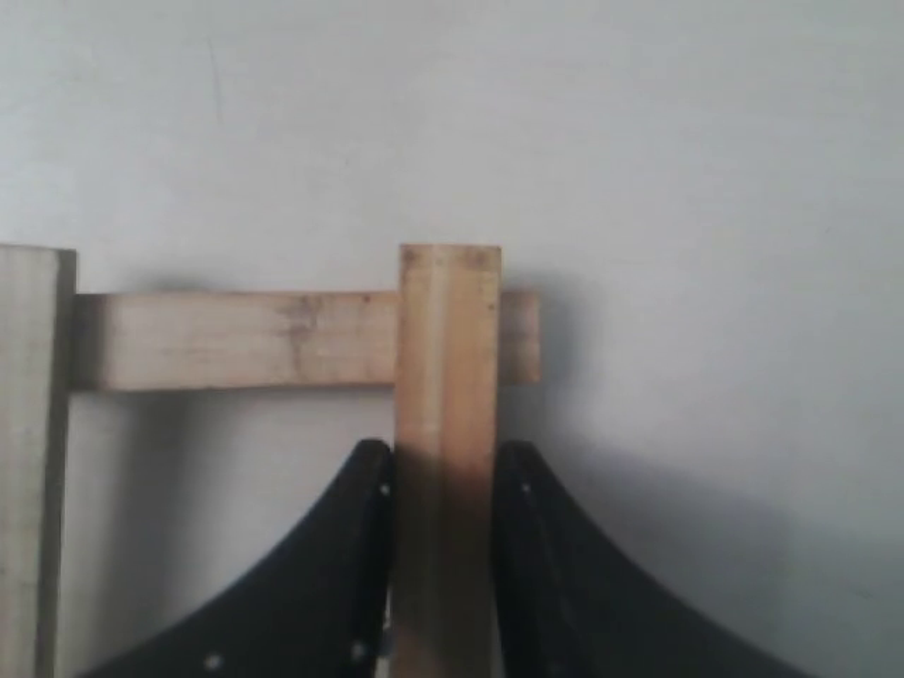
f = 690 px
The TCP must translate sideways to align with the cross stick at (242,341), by 1.3 in to the left.
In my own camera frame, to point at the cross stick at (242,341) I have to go up.
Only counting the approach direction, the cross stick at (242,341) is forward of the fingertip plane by 0.3 in.
